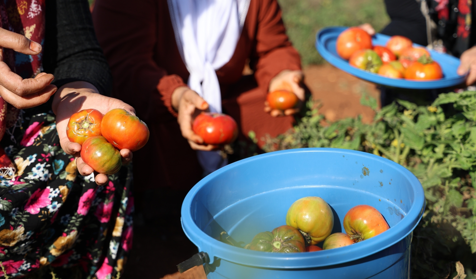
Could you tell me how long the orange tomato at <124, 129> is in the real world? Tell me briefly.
Looks like 7.8 centimetres.
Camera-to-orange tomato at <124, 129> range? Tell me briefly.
Roughly 83.7 centimetres.
